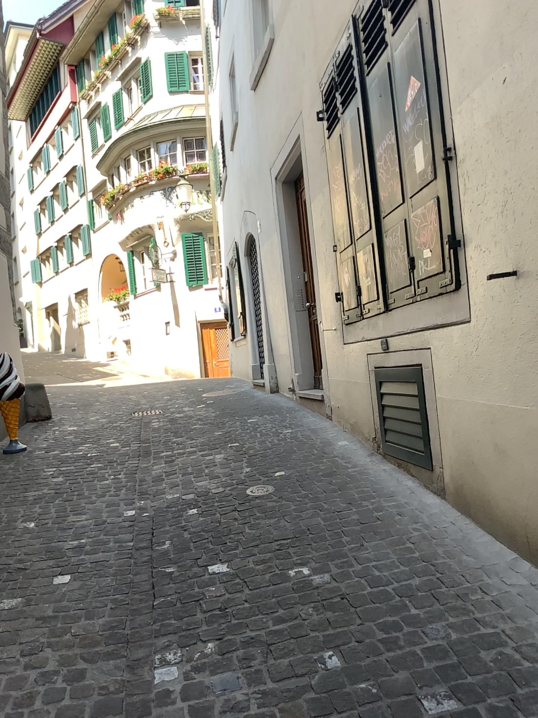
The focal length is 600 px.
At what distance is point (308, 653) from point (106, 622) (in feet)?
2.92

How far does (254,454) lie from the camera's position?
16.0ft

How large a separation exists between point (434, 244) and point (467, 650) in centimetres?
195

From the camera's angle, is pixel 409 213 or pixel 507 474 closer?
pixel 507 474

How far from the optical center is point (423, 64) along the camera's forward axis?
307cm

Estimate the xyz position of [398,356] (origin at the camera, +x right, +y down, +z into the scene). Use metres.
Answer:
(0.84, 0.00, 3.91)

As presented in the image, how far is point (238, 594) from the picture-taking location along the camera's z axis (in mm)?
2615

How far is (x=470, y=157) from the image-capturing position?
266cm

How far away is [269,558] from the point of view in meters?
2.94

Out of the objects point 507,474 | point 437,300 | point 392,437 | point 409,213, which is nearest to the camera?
point 507,474

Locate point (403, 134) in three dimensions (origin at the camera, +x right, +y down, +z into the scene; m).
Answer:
(0.76, -1.27, 3.42)

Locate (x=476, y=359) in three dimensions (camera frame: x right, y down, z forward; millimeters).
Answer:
(977, 10, 2832)

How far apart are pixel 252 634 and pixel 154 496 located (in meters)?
1.89

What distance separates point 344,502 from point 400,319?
3.90 ft

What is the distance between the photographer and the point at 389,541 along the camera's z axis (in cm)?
297

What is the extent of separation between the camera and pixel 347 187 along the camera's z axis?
443 cm

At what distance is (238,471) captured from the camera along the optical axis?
4.46m

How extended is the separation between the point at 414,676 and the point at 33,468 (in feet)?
12.5

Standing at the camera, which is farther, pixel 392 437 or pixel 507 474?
pixel 392 437

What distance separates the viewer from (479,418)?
9.43 ft

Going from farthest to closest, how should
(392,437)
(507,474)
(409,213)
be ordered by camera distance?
(392,437) > (409,213) > (507,474)

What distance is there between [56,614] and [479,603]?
176cm

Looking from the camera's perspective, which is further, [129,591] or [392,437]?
[392,437]
